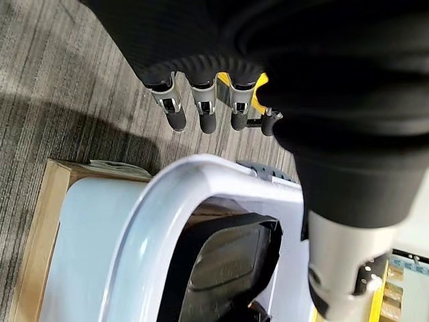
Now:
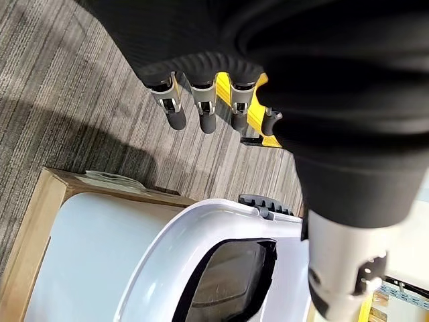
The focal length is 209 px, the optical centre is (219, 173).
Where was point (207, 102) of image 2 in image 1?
on the gripper
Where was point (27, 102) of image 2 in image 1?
[25, 95]
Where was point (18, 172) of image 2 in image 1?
[24, 164]
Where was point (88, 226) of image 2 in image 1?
[92, 206]
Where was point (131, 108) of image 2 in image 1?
[128, 95]
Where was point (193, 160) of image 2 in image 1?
[195, 145]
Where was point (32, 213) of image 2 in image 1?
[41, 203]
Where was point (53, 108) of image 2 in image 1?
[51, 99]
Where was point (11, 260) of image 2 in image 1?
[26, 250]
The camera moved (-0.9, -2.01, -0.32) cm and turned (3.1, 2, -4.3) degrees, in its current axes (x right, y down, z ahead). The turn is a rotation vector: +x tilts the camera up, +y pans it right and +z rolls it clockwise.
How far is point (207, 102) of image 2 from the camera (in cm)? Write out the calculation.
Match in image 1: it moves with the camera, so can't triangulate
Estimated depth ≈ 16.2 cm
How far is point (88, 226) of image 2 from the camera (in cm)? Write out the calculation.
Match in image 1: (92, 206)
Lens distortion: small
With the camera's turn undone = (92, 206) rotated by (-3.1, -2, 4.3) degrees = (78, 208)
Parallax in y = 208 - 226 = -18 px
Pixels from centre = 208 - 173 = 35 px
Depth = (focal length * move down - pixels from centre * move ahead) / parallax = (209 * (-2.01) - 35 * (-0.32)) / (-18) = (-420.09 - (-11.2)) / (-18) = -408.89 / (-18) = 22.7 cm
